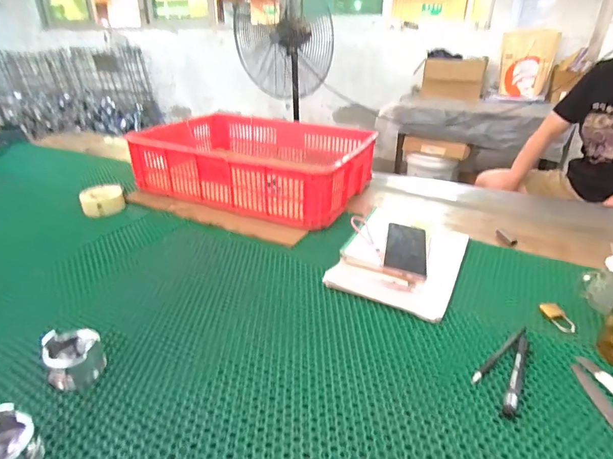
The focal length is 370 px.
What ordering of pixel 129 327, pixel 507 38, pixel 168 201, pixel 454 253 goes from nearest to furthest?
pixel 129 327
pixel 454 253
pixel 168 201
pixel 507 38

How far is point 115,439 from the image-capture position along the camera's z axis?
16.12 inches

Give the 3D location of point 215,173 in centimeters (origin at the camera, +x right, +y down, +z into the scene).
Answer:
(-22.1, -13.7, 90.7)

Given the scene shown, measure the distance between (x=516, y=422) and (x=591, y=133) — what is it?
3.572ft

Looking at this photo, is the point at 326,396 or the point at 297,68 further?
the point at 297,68

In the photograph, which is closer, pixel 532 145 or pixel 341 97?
pixel 532 145

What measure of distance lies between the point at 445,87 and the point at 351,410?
7.112 ft

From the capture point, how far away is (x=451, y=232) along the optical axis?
81.3 cm

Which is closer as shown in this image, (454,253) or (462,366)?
(462,366)

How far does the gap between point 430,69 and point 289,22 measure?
0.864m

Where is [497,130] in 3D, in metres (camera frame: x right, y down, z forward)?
(0.963, -0.499, 1.880)

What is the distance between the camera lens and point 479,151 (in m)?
2.550

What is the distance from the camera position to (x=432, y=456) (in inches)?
15.88

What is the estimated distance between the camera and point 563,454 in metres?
0.407

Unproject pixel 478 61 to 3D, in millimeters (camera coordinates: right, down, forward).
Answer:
(940, -919, 2034)

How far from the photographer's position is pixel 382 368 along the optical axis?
0.515 meters

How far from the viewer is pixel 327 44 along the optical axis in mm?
2068

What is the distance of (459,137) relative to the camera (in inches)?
78.78

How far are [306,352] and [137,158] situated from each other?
72.9 centimetres

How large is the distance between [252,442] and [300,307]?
0.240 meters

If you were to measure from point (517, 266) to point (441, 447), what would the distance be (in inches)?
17.58

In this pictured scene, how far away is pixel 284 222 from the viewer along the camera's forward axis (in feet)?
2.949

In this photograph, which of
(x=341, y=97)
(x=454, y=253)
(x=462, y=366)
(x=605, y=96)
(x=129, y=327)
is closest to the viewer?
(x=462, y=366)
